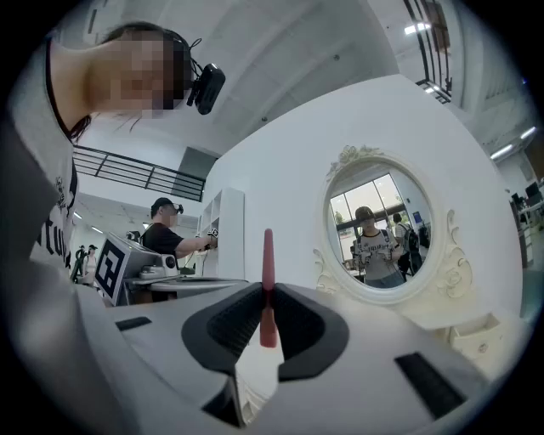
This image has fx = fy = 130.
So how far away from us is the thin pink stick at (269, 263) in this picture? Give it in inches. Leave out the unit.

4.4

How far back from the lens is point (322, 308)? Give it in inches. Leave out the unit.

2.5

depth check: point (196, 136) vs point (232, 210), which is farther

point (196, 136)

From where this photo was taken, how far away is point (171, 183)? Give it in inches. Leave out the unit.

119.2

How much farther into the scene does point (177, 193) lie than point (311, 279)? Give it in inches. Leave out the unit.

98.7

Depth to point (313, 104), please. Give it in inches. Leave out the unit.

33.2

How distant is the thin pink stick at (269, 263) from point (171, 183)? Give it in inches. Leave out the unit.

165.4

How far does point (313, 104) sit from point (177, 193)? Give it in inches. Leave out the unit.

149.2

